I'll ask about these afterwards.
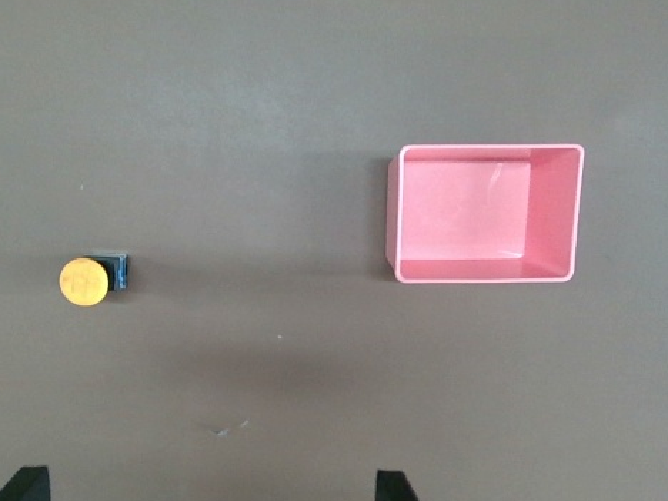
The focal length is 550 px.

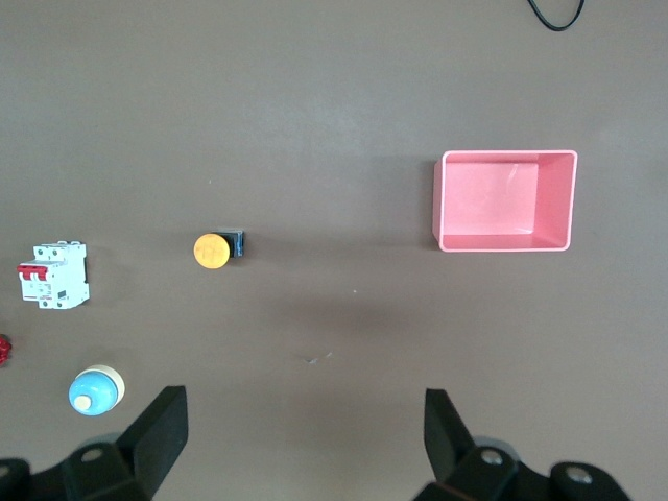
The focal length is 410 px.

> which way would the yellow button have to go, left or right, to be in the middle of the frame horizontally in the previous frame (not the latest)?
right
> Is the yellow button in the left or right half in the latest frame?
left
